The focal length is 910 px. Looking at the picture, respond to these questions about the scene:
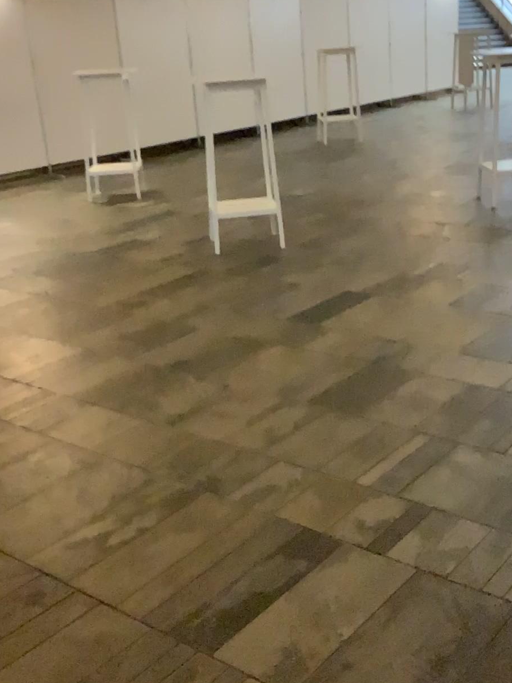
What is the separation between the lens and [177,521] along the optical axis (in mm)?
2908

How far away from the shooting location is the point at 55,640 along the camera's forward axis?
7.88 feet

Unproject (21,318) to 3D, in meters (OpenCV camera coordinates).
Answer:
(-1.28, -0.13, 4.97)

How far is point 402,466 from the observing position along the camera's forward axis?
3.13m

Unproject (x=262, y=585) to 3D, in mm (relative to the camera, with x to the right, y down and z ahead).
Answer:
(19, 672, 2562)

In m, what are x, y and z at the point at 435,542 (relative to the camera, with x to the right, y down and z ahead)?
(0.53, 0.59, 2.68)

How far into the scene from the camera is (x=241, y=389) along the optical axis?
3829mm

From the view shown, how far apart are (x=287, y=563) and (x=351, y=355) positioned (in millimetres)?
1584

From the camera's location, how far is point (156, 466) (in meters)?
3.26

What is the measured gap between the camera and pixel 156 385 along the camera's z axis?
395 centimetres

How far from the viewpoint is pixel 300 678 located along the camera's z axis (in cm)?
219

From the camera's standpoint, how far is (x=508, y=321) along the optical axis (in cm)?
432

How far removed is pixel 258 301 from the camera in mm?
4925
